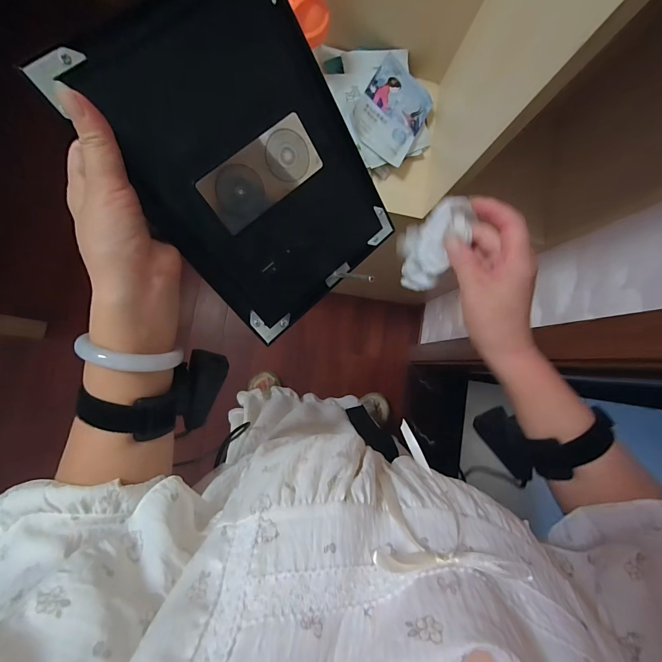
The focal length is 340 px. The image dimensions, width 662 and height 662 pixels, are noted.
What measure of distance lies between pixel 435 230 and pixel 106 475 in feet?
1.09

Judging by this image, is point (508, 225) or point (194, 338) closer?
point (508, 225)

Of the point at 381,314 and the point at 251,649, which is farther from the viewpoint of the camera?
the point at 381,314

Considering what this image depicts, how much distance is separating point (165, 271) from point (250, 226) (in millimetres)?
79

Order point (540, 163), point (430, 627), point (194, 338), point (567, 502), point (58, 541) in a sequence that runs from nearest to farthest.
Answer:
point (430, 627), point (58, 541), point (567, 502), point (540, 163), point (194, 338)

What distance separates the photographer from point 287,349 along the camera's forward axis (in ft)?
4.36

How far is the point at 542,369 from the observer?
286 mm

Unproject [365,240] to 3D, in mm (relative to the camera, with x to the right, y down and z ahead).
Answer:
(35, -93, 348)

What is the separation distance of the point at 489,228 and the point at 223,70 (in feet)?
0.80

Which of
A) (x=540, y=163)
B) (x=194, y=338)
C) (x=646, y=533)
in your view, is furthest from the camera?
(x=194, y=338)

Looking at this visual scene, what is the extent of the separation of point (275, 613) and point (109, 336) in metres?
0.20

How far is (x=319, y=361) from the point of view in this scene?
1.31 m

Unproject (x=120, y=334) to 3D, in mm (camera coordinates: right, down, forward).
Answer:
(-147, 2, 238)

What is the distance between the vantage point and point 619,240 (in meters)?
0.54

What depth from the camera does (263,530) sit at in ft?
0.57

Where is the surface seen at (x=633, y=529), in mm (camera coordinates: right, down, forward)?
(218, 143, 245)

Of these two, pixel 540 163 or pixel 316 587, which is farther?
pixel 540 163

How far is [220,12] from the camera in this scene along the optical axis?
236 millimetres

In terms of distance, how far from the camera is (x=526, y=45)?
405 mm

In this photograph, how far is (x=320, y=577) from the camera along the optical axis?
6.16 inches

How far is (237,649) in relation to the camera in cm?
13.2

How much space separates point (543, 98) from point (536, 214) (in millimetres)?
412

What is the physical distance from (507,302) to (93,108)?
0.32 m
